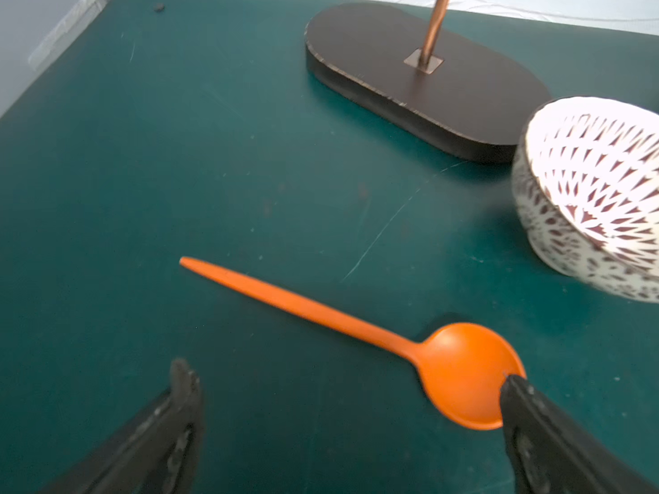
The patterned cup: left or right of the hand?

right

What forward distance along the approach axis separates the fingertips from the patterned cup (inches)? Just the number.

3.8

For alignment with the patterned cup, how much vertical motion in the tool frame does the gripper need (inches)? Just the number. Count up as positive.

+0.4

